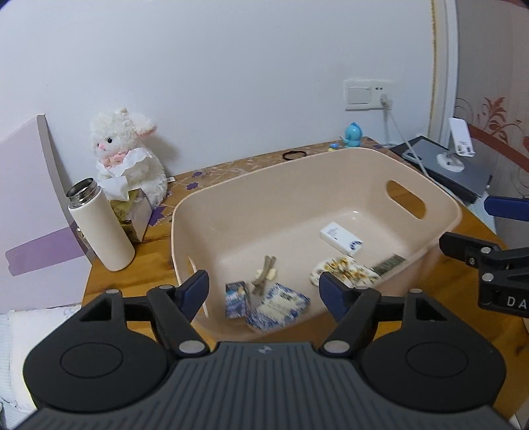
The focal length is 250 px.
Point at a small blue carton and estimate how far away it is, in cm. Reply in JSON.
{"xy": [236, 299], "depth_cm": 27.6}
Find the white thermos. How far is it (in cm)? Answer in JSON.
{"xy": [99, 225], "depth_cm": 31.0}
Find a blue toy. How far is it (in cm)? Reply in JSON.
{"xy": [354, 135], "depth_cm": 58.5}
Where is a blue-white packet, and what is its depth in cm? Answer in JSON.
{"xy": [279, 309], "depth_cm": 26.2}
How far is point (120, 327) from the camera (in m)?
0.061
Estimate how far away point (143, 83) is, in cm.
45.2
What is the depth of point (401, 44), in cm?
52.8
